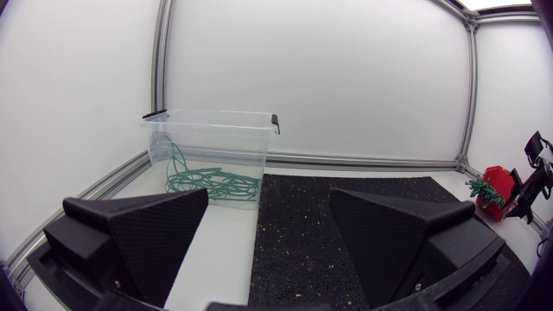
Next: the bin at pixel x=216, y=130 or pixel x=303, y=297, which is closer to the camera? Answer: Pixel x=303, y=297 is in front.
